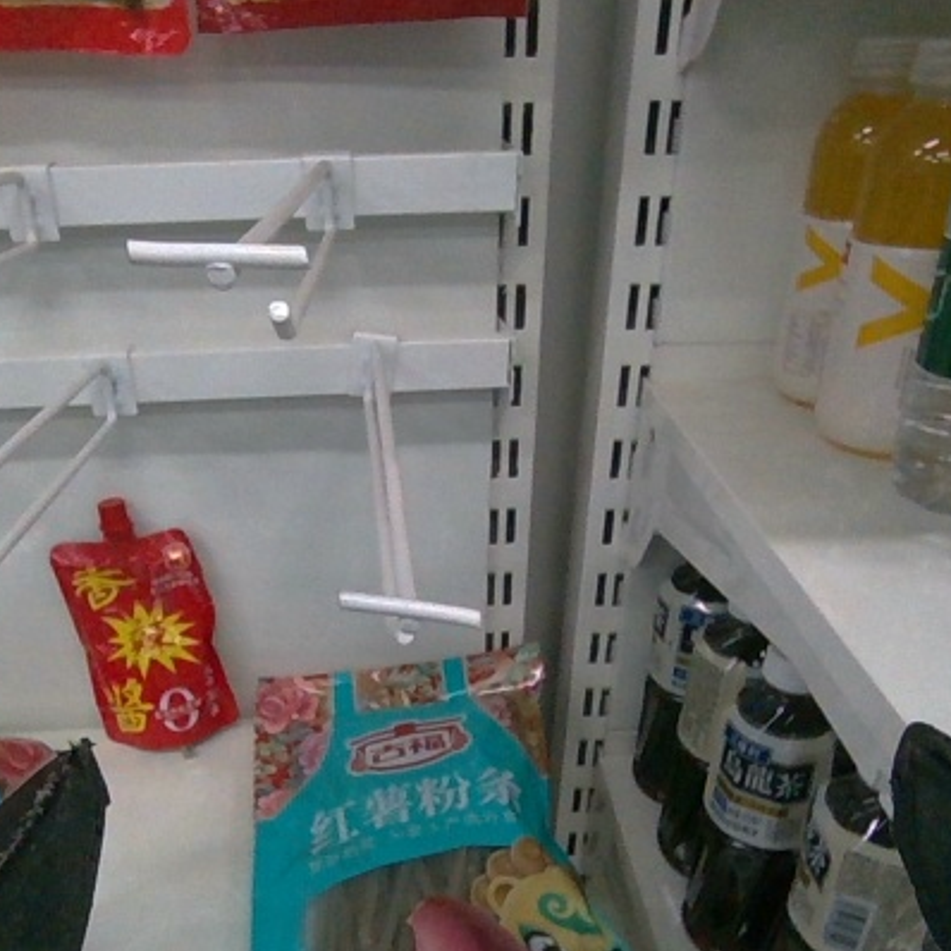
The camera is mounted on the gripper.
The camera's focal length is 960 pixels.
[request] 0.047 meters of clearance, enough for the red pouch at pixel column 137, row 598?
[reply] no
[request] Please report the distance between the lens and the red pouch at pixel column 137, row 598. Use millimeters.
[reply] 618 millimeters
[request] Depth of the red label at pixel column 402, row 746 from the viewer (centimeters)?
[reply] 59.7 centimeters
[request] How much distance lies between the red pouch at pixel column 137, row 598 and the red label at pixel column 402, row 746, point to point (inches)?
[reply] 7.7 inches
